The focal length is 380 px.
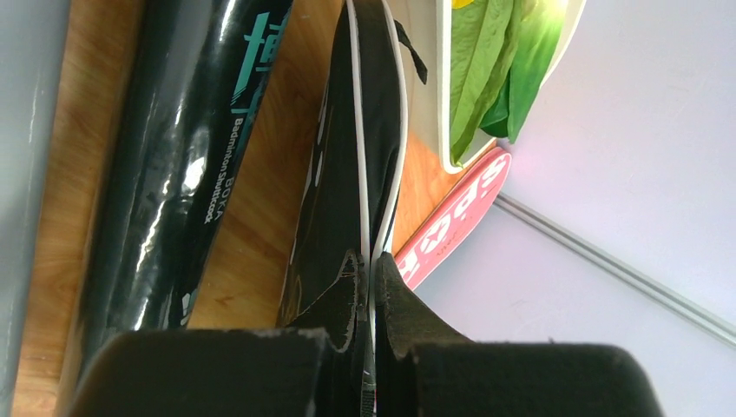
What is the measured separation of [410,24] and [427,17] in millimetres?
27

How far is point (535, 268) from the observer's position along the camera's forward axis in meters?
0.883

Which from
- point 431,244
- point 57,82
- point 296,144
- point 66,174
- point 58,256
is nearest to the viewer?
point 57,82

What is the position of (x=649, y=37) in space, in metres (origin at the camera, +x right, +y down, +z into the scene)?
(0.325, -0.206, 0.438)

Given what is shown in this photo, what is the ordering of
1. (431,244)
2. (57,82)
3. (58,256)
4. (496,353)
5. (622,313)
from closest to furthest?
(496,353) < (57,82) < (58,256) < (431,244) < (622,313)

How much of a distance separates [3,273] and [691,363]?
1021 millimetres

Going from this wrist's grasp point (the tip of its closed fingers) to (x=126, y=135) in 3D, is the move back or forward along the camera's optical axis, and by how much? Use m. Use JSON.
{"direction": "forward", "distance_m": 0.028}

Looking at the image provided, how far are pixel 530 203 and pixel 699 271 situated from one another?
33.7cm

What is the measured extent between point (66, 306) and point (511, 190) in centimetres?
87.0

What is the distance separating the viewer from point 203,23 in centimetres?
15.8

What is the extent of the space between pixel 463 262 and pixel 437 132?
0.621 m

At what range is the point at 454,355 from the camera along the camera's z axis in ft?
0.105

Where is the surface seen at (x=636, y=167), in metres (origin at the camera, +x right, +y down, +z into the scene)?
(0.421, -0.072, 0.597)

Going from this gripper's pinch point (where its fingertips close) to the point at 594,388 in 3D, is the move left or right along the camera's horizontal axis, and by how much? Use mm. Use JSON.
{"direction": "right", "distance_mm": 19}

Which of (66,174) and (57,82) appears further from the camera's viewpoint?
(66,174)

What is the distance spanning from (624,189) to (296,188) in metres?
0.592

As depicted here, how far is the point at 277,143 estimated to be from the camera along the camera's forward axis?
1.010ft

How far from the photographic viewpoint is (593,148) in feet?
2.073

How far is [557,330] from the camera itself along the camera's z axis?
817mm

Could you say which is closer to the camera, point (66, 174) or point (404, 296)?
point (404, 296)

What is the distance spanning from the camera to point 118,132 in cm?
17.9

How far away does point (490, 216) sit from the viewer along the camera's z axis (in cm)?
96.1

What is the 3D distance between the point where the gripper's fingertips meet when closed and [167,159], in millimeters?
113

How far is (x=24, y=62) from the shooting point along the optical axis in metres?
0.127

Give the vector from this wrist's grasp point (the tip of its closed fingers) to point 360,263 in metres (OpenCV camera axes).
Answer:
(-0.003, -0.001, -0.026)

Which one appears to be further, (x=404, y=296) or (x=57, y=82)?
(x=57, y=82)

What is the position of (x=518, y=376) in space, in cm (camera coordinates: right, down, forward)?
(1.2, 1.4, 3.1)
